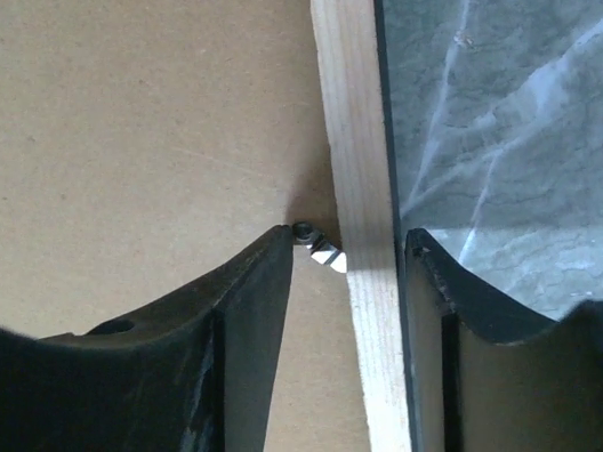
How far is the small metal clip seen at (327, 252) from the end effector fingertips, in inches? roughly 0.6 inches
